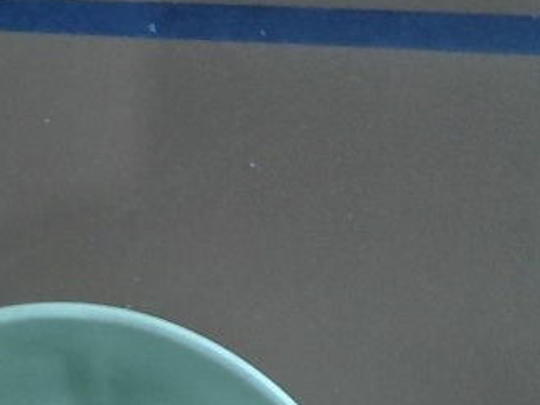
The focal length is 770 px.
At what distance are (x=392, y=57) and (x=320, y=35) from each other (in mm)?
19

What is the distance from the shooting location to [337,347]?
0.199 m

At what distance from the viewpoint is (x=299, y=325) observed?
0.658 feet

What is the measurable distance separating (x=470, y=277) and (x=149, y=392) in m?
0.086

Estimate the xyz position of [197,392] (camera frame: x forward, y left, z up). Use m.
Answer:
(0.187, 0.018, -0.047)

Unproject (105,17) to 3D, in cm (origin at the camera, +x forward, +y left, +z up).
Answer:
(21.2, 4.5, 5.1)

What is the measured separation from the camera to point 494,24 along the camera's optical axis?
0.205 m

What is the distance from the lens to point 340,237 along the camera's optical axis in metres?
0.202

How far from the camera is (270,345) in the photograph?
0.200 m

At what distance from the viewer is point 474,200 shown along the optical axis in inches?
7.91

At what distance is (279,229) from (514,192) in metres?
0.059

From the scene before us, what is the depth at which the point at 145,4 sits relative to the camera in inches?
8.32

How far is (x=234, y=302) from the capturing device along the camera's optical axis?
0.202m

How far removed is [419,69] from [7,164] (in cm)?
11.4

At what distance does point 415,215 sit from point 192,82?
6.8 cm

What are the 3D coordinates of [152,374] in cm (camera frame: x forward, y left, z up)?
(18.6, 2.9, -4.2)

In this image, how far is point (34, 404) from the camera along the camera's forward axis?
0.187m
